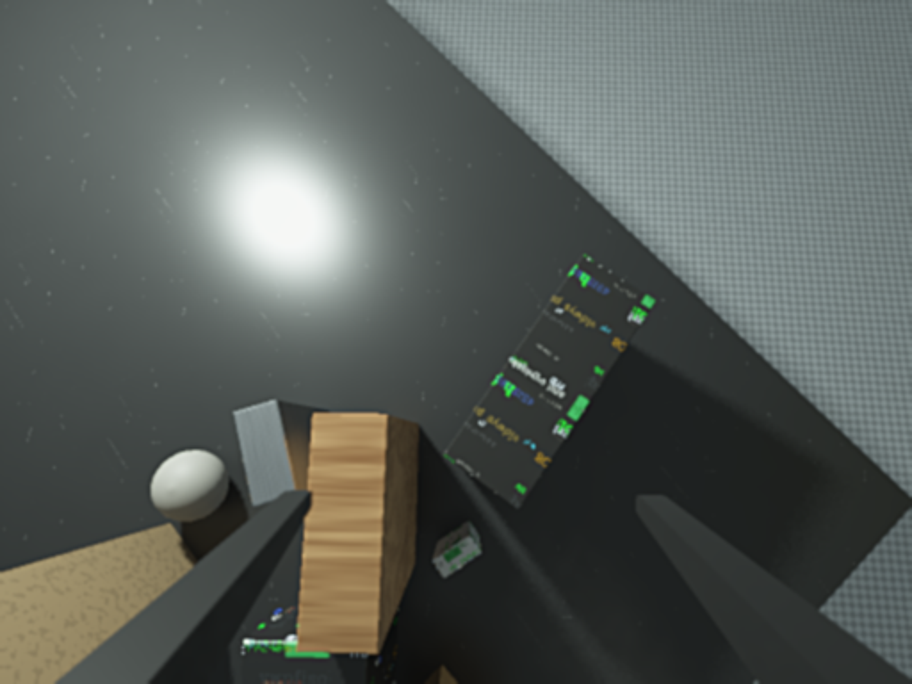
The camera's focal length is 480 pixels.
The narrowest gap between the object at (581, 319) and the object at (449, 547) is 3.8 cm.
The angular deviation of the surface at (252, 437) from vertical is 90 degrees.
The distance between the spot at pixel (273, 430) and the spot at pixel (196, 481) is 12.2 cm.
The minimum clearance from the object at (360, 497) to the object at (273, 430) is 2.3 cm.
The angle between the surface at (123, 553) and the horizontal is 90 degrees.
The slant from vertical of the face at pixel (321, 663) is 90 degrees.
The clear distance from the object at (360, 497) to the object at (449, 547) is 2.0 cm.
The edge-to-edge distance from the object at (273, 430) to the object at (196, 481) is 6.1 cm.
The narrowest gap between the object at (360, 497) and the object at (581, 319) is 2.8 cm.
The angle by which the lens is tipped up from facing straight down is 11 degrees.
